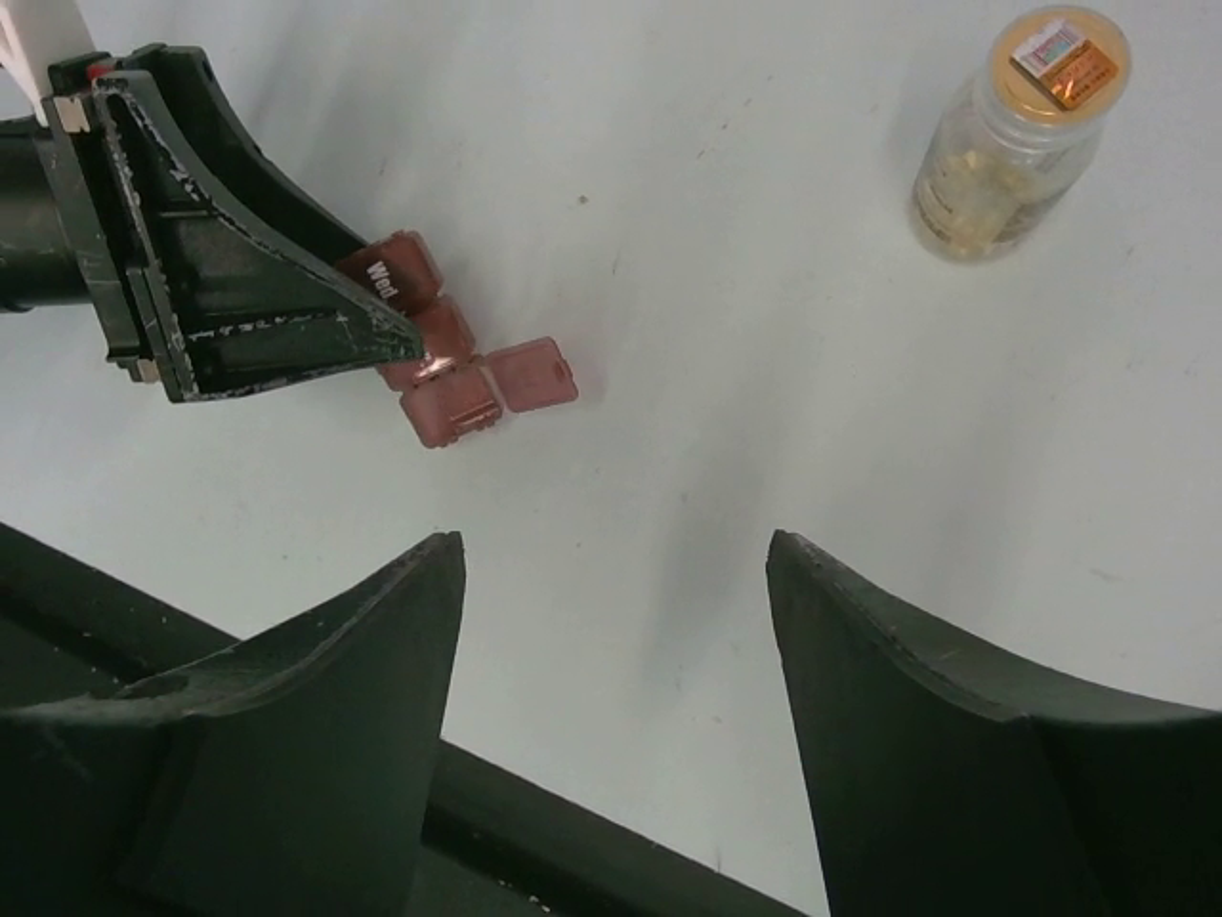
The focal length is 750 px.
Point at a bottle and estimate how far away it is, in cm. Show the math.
Position in the image: (1020, 132)
Opposite edges: (960, 88), (1078, 177)
Size in the image = sqrt((1078 - 960)^2 + (177 - 88)^2) = 148 px
Real size ≈ 4.8 cm
Distance from the camera = focal length * real size / size in the image = 750 * 4.8 / 148 = 24.3 cm
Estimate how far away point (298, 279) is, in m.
0.252
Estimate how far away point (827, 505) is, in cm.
30.6
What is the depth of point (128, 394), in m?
0.379
